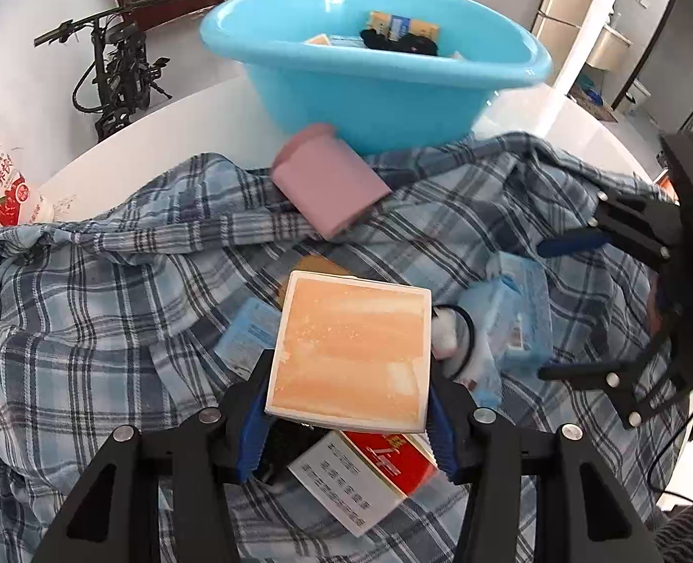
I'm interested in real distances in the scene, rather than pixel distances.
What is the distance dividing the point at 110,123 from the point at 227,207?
3.696 ft

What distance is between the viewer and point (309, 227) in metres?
0.195

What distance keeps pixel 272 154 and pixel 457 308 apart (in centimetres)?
20.3

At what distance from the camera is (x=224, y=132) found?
268 mm

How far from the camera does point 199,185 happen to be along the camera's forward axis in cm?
20.2

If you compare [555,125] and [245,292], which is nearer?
[245,292]

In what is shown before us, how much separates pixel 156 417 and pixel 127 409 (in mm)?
20

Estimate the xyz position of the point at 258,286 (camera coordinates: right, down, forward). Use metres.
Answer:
(-0.058, 0.003, 0.201)

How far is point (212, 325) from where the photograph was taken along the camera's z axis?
7.37 inches

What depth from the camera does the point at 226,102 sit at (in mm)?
291

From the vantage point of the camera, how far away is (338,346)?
0.309 feet

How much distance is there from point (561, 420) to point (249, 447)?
8.41 inches

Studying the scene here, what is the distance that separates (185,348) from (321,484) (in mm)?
118

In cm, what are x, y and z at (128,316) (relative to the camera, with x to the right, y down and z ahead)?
(-15.4, 2.5, 17.7)

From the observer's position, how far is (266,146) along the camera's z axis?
0.850ft

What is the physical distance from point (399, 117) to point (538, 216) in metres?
0.147

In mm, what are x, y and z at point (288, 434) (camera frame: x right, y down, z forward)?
(-29, 78, 140)

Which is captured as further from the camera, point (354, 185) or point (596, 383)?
point (354, 185)

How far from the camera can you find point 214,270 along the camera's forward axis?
0.201m

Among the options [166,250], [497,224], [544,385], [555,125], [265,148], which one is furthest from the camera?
[555,125]

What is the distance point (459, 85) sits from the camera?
0.425 ft

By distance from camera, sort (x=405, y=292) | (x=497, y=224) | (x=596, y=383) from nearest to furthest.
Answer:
1. (x=405, y=292)
2. (x=596, y=383)
3. (x=497, y=224)

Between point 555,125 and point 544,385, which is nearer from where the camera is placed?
point 544,385
